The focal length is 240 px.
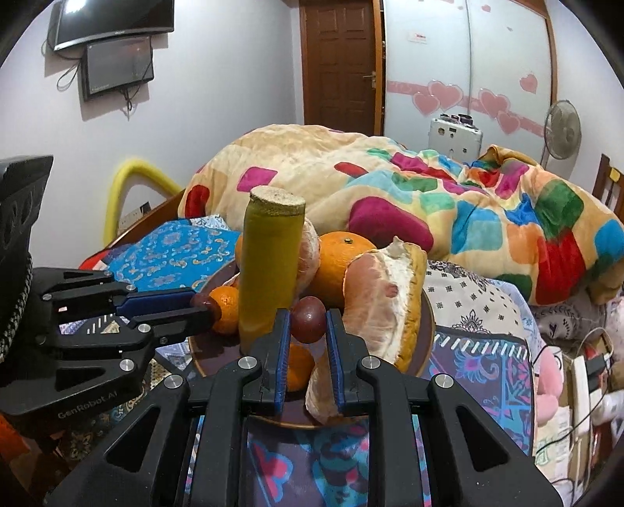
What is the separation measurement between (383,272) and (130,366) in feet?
0.457

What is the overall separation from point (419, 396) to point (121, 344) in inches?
4.89

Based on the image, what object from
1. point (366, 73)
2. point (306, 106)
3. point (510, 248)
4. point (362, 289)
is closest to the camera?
point (362, 289)

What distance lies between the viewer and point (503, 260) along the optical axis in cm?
33.3

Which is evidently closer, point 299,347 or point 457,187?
point 299,347

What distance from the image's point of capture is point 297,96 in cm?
231.7

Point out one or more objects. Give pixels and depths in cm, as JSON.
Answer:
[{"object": "tall green-yellow stalk", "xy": [269, 269], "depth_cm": 13.3}, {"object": "peeled pomelo segment", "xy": [384, 300], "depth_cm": 12.0}, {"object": "small orange", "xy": [226, 308], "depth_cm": 16.3}]

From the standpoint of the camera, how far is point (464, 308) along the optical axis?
7.39 inches

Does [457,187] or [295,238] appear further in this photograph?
[457,187]

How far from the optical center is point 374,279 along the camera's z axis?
135mm

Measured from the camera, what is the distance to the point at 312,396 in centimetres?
11.4

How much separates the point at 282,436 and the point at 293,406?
2.4cm

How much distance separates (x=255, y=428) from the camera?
4.88 inches

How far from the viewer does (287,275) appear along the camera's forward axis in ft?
0.455

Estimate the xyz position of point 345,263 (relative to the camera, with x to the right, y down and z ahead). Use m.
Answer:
(0.030, 0.003, 0.175)

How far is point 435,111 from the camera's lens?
1413 mm

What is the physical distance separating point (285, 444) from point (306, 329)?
0.265ft

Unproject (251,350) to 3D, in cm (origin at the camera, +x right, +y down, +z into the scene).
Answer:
(-2.0, 3.5, 8.7)
